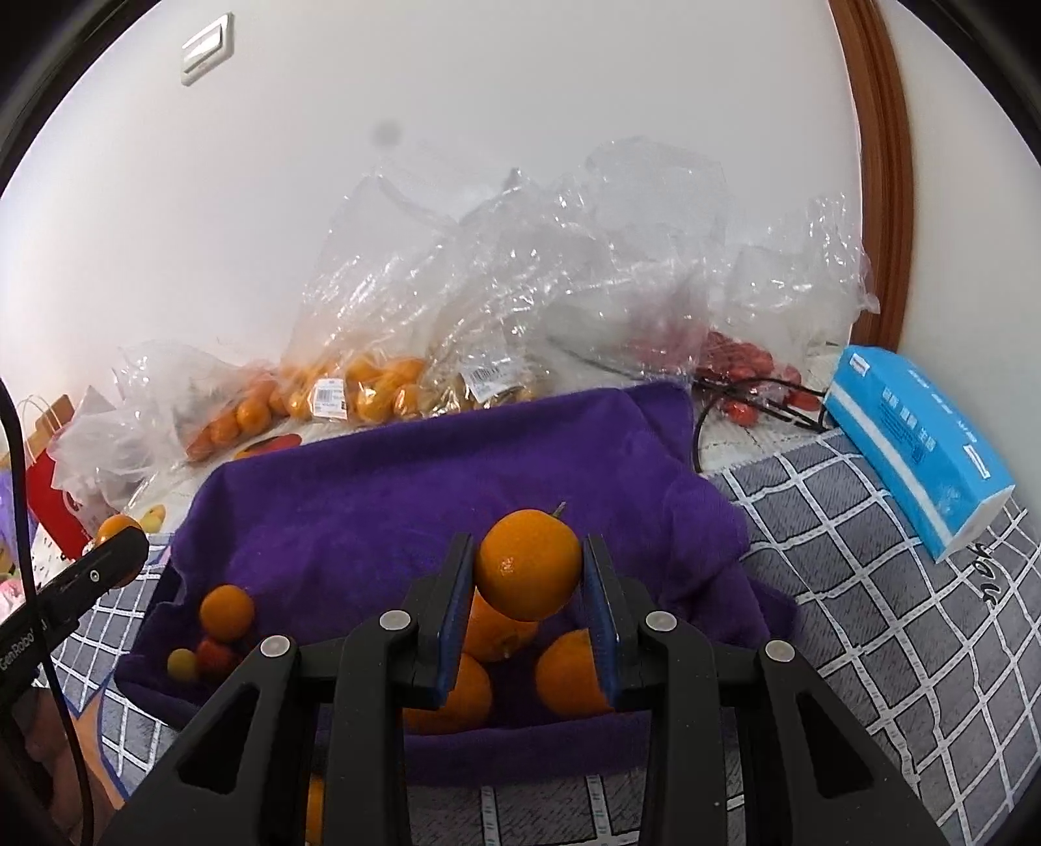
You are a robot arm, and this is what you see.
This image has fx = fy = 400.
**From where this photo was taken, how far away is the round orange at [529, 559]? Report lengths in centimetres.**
Somewhere near 10.3 cm.

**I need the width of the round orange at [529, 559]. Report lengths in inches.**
Somewhere near 1.1 in.

